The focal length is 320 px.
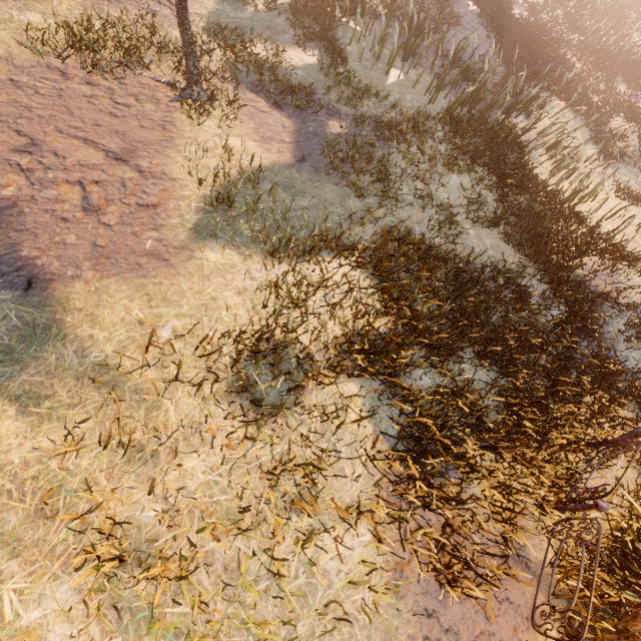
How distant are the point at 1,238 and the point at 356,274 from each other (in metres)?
4.93

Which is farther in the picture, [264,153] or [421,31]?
[421,31]

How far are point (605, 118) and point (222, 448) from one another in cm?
2169

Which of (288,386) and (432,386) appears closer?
(288,386)

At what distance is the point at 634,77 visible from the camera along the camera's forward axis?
2005 centimetres

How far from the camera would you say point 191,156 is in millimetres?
5969

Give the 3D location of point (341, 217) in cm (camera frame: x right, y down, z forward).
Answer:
(39, -197, 616)

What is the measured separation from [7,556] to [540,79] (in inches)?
805

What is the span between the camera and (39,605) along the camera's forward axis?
2.54 metres

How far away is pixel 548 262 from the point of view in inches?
332

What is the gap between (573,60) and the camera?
673 inches

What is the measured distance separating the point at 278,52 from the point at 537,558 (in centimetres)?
1208

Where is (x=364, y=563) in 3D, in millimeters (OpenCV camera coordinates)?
(472, 2630, 3471)

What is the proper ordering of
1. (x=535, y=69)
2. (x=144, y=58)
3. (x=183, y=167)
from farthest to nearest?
(x=535, y=69) > (x=144, y=58) > (x=183, y=167)

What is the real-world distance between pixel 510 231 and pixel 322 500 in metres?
9.01

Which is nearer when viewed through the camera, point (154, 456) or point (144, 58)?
point (154, 456)

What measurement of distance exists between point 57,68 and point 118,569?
866cm

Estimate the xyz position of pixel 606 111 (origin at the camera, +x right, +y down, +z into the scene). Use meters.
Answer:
(13.02, -9.51, 14.59)

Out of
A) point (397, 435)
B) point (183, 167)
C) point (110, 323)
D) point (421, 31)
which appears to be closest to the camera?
point (110, 323)

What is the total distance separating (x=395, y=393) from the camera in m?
4.63

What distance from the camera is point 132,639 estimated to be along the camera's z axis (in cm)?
258

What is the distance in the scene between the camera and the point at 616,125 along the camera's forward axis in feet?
50.7

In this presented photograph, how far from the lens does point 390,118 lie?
8.38 meters
